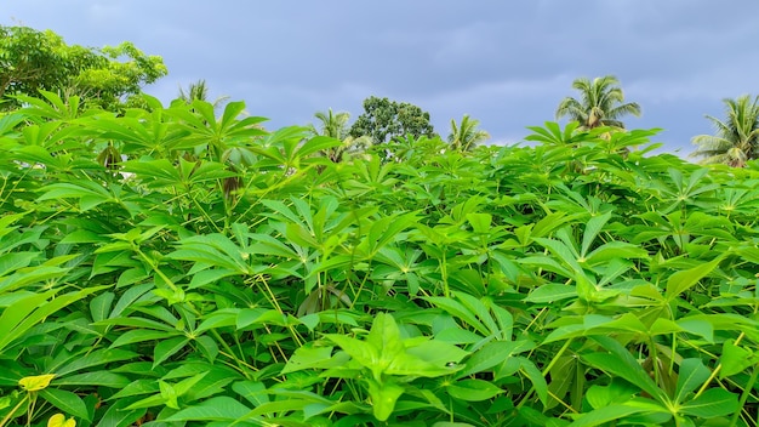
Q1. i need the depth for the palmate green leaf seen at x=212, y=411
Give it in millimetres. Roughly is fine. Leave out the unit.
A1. 929

